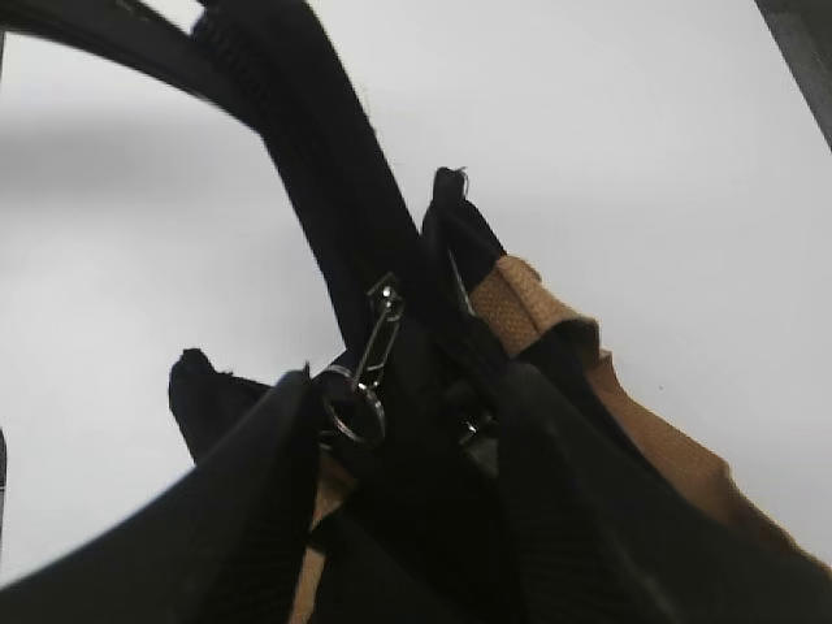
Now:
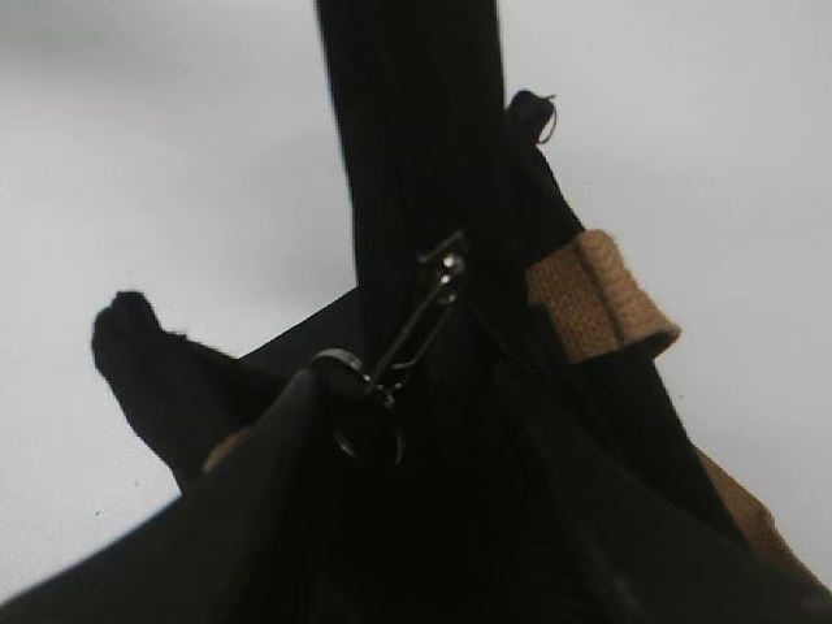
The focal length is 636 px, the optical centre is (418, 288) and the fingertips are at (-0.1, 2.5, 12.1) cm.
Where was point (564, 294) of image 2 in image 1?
[498, 306]
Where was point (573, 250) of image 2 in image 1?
[497, 272]
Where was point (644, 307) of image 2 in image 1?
[549, 305]
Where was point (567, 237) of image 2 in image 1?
[491, 264]
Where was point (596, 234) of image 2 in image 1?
[508, 259]
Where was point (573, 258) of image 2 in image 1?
[498, 278]
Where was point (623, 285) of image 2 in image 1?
[532, 292]
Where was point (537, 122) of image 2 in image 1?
[455, 188]
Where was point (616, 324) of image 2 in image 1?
[533, 320]
